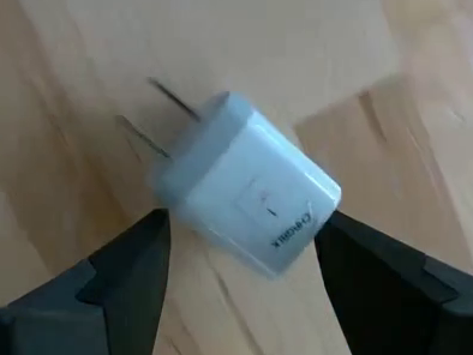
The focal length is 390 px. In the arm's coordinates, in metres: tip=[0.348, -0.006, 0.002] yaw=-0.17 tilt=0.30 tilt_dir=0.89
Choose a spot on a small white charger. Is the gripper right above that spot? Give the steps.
Small white charger: pixel (244, 197)
Going straight down, the gripper lands at: (247, 225)
Error right in the picture ≈ -0.006 m
Error up in the picture ≈ 0.011 m
Picture right, in the arm's axes = (cos(yaw), sin(yaw)) = (cos(-0.17), sin(-0.17)) = (0.986, -0.169)
Picture up, in the arm's axes = (-sin(yaw), cos(yaw)) = (0.169, 0.986)
Move = error right × picture right + error up × picture up = -0.006 × (0.986, -0.169) + 0.011 × (0.169, 0.986) = (-0.004, 0.012) m
Goal = tip + move = (0.348, -0.006) + (-0.004, 0.012) = (0.344, 0.006) m
Length of the move = √((-0.004)² + 0.012²) = 0.013 m
Lined up (within 0.02 m)? 0.013 < 0.02, so yes
